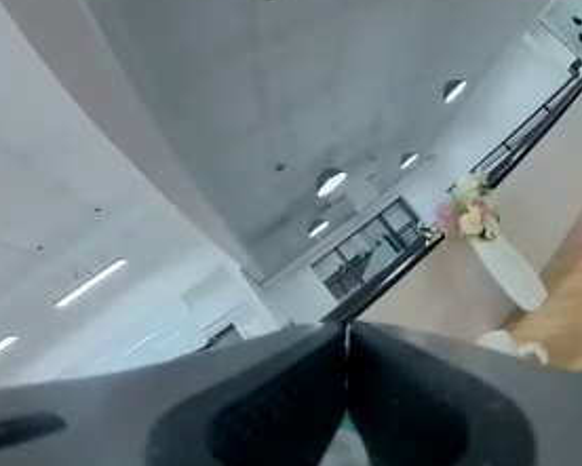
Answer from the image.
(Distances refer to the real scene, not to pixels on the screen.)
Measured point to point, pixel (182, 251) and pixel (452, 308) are 5.32 m apart.
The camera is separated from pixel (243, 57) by 3.16 m.
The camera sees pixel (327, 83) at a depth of 4.14 m.
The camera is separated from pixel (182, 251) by 5.48 m.
